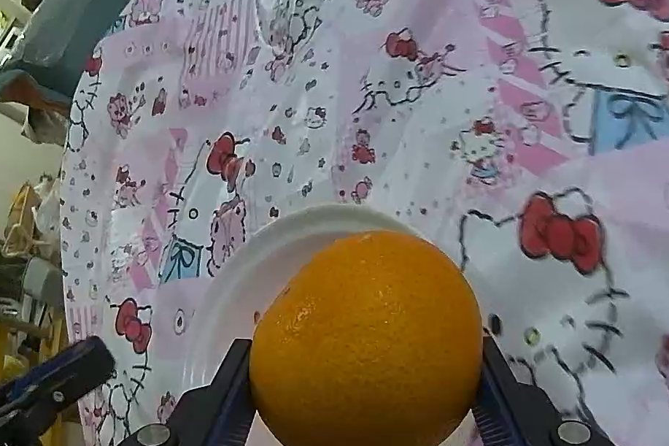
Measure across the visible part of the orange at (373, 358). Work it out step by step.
Physical size ≈ 5.2 cm
Edges: (289, 281), (452, 430)
Apparent size = √((452 − 289)² + (430 − 281)²) = 221 px
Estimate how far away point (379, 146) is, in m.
0.273
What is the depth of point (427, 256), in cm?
10.6
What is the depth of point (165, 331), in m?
0.315
